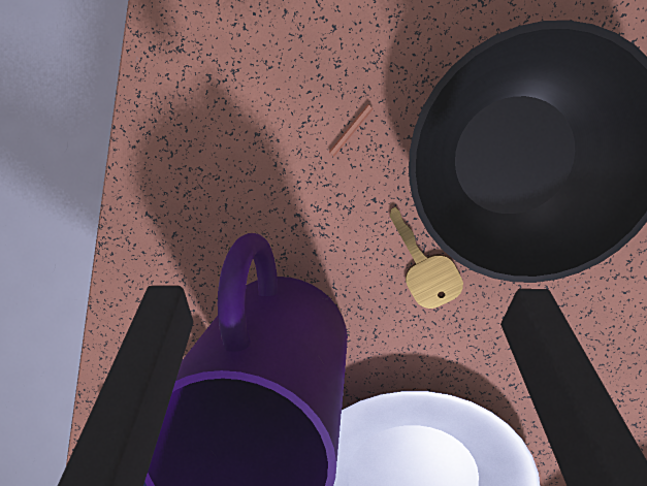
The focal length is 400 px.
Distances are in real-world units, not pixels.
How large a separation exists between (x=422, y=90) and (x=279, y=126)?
0.073 meters

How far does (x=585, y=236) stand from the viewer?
181 millimetres

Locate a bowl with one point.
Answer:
(543, 151)

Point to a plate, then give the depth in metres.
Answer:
(430, 458), 0.244 metres

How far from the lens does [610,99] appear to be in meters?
0.169

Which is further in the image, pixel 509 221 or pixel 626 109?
pixel 509 221

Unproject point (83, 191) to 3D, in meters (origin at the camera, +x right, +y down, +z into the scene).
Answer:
(-0.668, -0.144, 1.138)

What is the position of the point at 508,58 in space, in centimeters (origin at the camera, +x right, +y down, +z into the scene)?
(7.8, -7.8, 16.6)

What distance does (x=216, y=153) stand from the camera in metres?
0.210

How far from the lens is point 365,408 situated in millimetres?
227

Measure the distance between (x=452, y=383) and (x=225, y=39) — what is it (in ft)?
0.725

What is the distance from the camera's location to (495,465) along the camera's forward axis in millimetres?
234

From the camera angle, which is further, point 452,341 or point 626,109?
point 452,341

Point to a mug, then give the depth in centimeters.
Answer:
[250,423], 21.5 centimeters

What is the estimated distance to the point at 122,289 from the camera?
0.238 m

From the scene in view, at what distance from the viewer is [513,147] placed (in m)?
0.190

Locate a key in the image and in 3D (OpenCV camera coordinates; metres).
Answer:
[427, 270], at (0.056, 0.015, 0.213)

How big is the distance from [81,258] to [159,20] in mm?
1192

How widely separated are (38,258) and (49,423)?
58.6 cm

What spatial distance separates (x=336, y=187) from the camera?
208 mm
